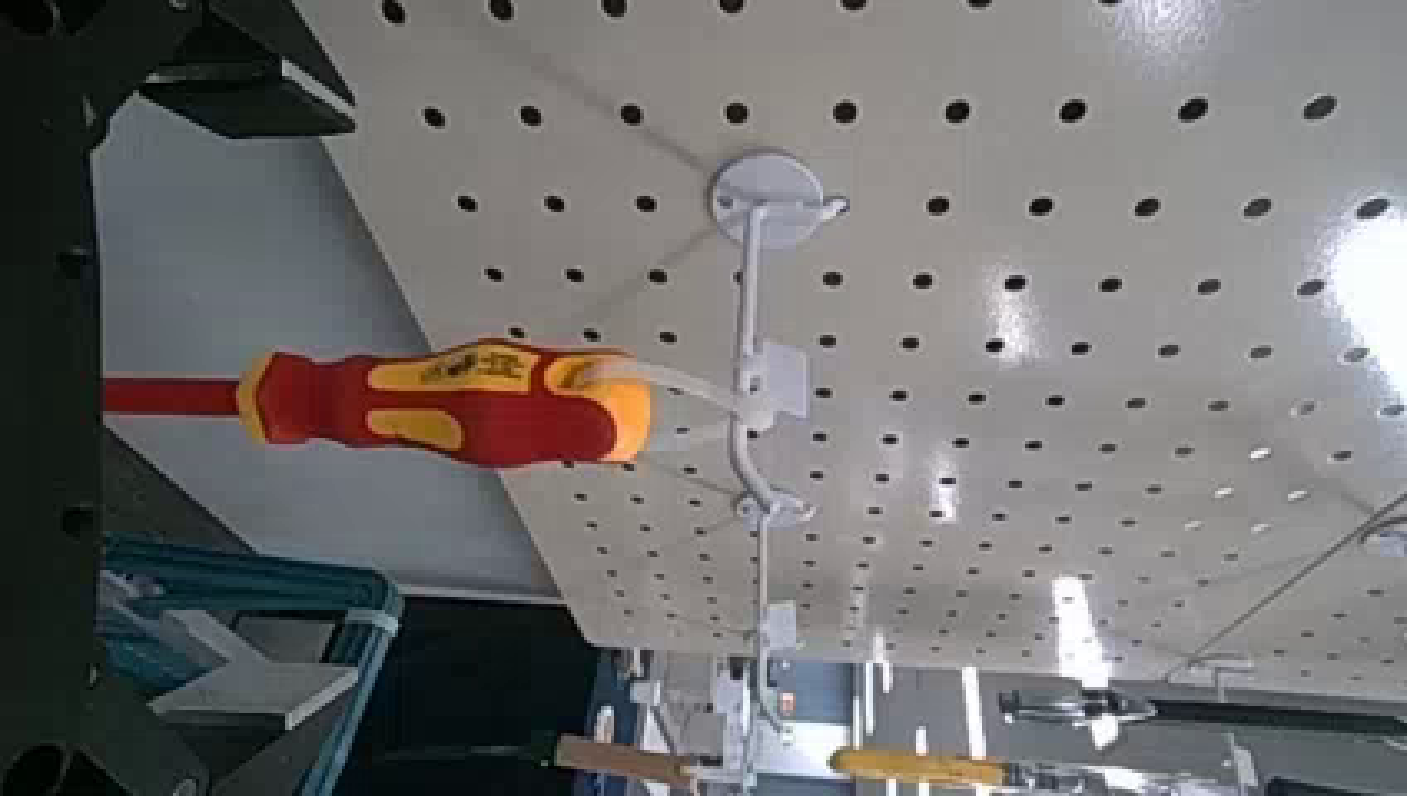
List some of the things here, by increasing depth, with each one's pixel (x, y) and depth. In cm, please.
- red and yellow screwdriver: [496, 402]; 16.0 cm
- white metal hook: [761, 200]; 21.1 cm
- white pegboard: [1106, 293]; 22.8 cm
- black metal tool: [1086, 708]; 27.4 cm

